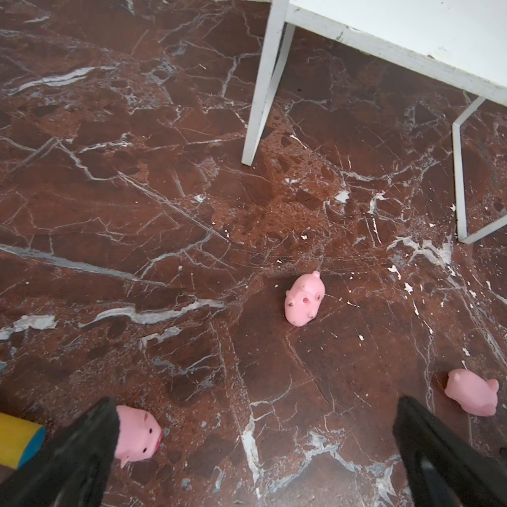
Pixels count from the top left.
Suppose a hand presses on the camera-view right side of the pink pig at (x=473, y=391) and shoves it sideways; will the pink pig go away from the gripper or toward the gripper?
Toward the gripper
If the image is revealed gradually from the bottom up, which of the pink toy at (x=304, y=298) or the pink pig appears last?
The pink toy
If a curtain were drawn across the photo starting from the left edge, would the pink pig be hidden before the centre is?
No
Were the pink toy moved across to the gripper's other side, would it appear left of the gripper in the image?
Yes
